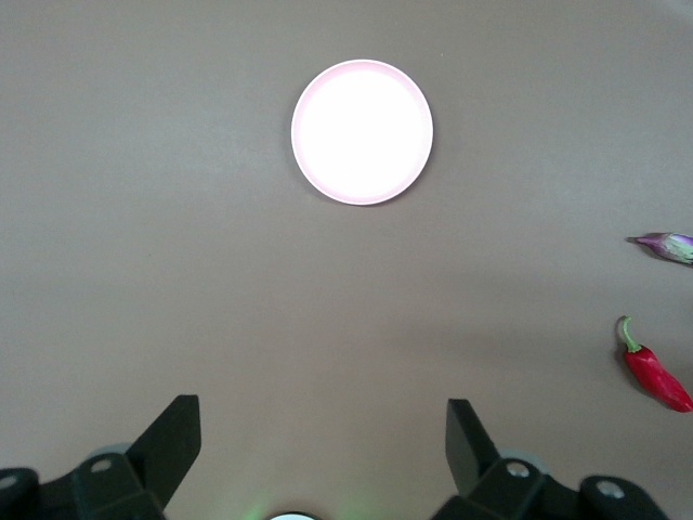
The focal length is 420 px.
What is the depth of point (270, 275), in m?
0.64
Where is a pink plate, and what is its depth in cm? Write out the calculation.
Position in the image: (362, 125)
Opposite edges: (362, 60), (362, 204)
Apparent size = 204 - 60 = 144 px
Actual size ~ 19.9 cm
Distance from the camera = focal length * actual size / apparent size = 420 * 19.9 / 144 = 58.0 cm
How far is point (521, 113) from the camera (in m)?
0.60
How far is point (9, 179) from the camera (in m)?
0.64
